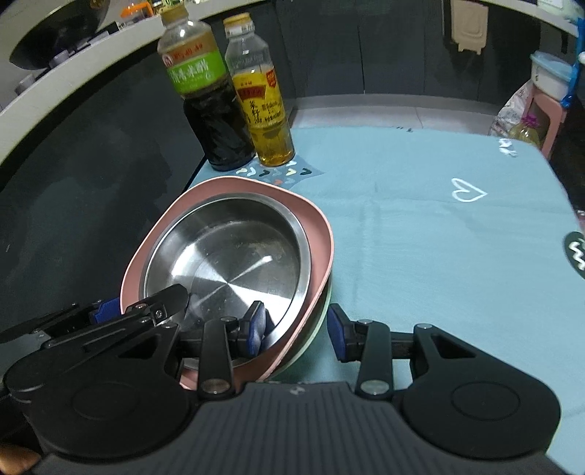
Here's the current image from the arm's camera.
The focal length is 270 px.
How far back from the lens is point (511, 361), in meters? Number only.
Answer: 0.176
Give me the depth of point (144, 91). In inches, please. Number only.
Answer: 16.2
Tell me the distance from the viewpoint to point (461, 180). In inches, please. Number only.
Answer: 12.3
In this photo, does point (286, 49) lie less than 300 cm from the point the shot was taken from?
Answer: yes
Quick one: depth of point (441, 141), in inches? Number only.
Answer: 14.4
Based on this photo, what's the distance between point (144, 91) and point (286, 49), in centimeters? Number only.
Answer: 114.0
